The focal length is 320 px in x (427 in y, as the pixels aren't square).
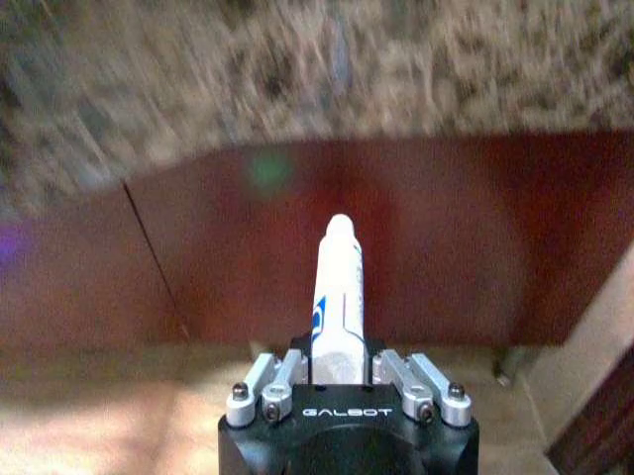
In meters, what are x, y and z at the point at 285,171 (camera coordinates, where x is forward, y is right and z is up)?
(0.460, -0.049, 0.079)

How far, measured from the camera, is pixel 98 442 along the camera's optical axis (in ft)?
2.527

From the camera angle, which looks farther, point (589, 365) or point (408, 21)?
point (589, 365)

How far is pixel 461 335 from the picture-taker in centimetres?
65.5

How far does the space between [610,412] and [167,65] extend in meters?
0.764

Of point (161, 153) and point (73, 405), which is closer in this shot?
point (161, 153)

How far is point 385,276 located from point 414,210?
11.6 cm

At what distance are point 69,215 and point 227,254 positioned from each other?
9.84 inches

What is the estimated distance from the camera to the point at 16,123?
294 millimetres

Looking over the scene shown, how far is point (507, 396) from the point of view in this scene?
0.809 metres

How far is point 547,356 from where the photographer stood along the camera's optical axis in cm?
72.8

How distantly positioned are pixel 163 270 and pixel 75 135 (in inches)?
11.48

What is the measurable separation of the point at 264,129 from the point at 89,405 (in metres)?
0.817

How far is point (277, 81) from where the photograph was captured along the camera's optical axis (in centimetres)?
33.7

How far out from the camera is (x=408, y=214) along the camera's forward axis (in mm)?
494

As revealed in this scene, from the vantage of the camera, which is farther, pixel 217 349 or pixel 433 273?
pixel 217 349

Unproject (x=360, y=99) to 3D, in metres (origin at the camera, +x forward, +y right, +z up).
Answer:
(0.344, 0.043, 0.117)

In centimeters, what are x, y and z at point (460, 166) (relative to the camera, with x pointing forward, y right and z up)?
(44.8, 19.5, 8.2)

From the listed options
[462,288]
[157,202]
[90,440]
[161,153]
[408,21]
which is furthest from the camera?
[90,440]

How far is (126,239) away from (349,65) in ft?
1.419

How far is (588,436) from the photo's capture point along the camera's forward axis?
0.596 meters

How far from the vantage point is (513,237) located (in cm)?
51.1

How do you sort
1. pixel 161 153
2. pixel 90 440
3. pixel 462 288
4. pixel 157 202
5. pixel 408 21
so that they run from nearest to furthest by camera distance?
pixel 408 21
pixel 161 153
pixel 157 202
pixel 462 288
pixel 90 440
